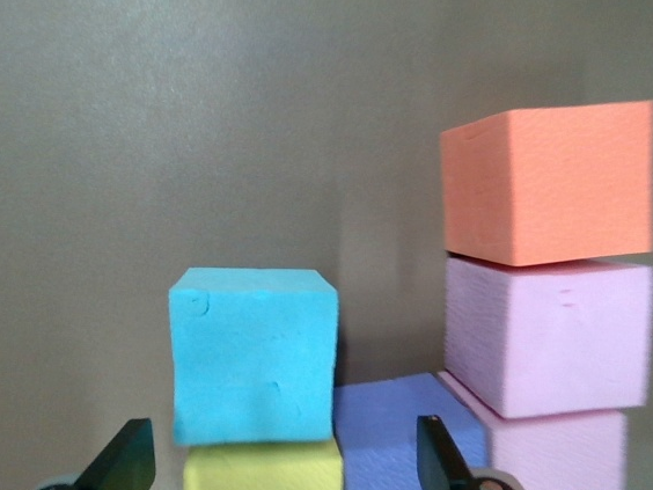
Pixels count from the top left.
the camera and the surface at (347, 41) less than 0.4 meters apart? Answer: Yes
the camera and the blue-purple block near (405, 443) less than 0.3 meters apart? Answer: Yes
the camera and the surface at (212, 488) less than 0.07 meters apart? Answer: No
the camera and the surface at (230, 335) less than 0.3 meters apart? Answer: Yes
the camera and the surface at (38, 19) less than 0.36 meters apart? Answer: Yes
